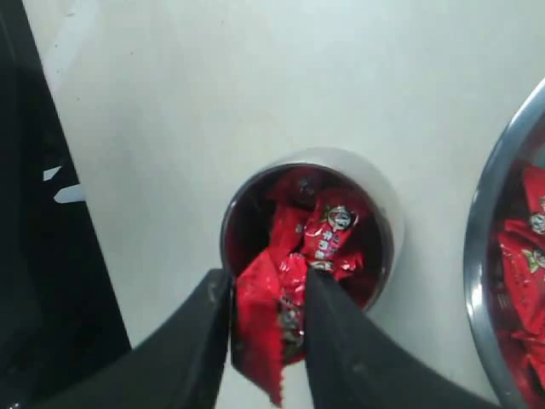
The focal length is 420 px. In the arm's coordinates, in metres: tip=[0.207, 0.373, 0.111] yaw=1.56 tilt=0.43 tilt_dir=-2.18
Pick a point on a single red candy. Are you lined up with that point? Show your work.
Single red candy: pixel (258, 329)
Spot straight below the gripper: (269, 298)
Gap right in the image ≈ 0.002 m
Gap up in the image ≈ -0.003 m
Image right, in the arm's axes = (cos(yaw), sin(yaw)) = (cos(1.56), sin(1.56)) = (0.011, 1.000)
Image up, in the arm's axes = (-sin(yaw), cos(yaw)) = (-1.000, 0.011)
Move = gap right · image right + gap up · image up = 0.002 · (0.011, 1.000) + (-0.003) · (-1.000, 0.011) = (0.003, 0.002) m
New position = tip + move = (0.207, 0.373) + (0.003, 0.002) = (0.210, 0.375) m
Distance to move = √(0.003² + 0.002²) = 0.004 m
Lined up (within 0.02 m)? 0.004 < 0.02, so yes
